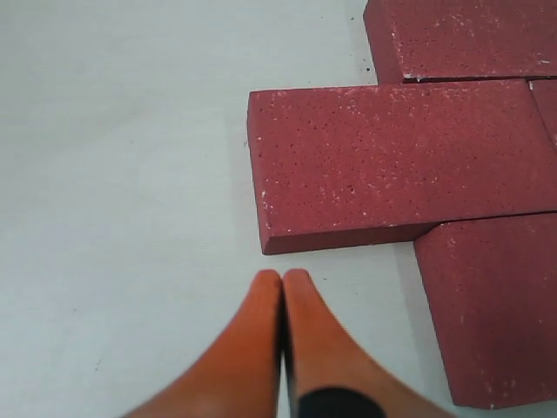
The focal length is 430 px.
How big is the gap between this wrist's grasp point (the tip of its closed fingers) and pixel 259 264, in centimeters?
21.3

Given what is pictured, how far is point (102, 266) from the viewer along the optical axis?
12.40 inches

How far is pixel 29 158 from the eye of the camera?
13.49 inches

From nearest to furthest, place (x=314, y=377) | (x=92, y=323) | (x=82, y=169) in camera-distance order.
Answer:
(x=314, y=377)
(x=92, y=323)
(x=82, y=169)

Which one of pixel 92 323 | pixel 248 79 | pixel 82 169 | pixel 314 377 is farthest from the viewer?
pixel 248 79

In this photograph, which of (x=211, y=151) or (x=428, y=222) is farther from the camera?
(x=211, y=151)

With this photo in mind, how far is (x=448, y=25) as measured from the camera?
1.280 feet

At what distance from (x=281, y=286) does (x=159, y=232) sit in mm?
245

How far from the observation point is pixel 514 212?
0.319 m

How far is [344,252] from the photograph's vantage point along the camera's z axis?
342 millimetres

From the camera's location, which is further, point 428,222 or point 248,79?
point 248,79

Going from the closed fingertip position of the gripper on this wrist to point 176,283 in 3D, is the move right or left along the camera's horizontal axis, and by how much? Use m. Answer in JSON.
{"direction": "left", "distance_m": 0.076}

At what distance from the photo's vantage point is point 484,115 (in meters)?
0.353

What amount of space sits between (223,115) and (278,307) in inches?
12.01

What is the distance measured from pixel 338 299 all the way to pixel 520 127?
0.667 ft

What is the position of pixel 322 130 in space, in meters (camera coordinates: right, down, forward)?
(0.034, -0.045, 0.328)

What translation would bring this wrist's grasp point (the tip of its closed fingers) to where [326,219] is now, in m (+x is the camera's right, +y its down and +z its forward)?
(0.033, -0.010, 0.179)

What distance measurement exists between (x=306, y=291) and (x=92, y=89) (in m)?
0.340

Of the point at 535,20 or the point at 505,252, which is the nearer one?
the point at 505,252

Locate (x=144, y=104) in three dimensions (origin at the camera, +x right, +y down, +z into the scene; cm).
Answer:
(-11.6, -7.3, 37.5)

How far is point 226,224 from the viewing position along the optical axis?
340mm

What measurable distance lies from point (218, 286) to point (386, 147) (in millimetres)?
165

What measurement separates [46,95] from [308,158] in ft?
0.761

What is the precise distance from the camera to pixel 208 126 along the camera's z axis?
0.374 meters

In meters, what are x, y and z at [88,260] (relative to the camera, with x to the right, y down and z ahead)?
(-0.138, 0.052, 0.316)

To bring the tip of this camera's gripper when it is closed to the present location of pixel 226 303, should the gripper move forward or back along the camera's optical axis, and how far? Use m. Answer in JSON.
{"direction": "forward", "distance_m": 0.196}

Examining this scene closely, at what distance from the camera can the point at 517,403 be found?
0.263m
